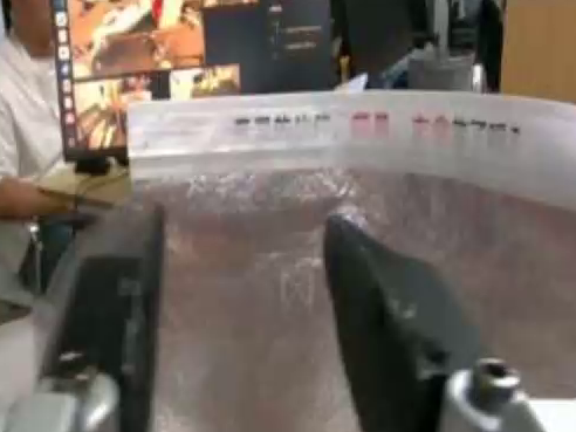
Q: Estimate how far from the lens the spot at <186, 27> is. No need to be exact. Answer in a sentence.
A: The camera is 1.2 m from the spot at <186, 27>.
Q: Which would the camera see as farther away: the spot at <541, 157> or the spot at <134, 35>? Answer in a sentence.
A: The spot at <134, 35> sits farther back.
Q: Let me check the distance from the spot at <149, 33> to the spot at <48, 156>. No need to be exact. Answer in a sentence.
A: I get 0.8 m.
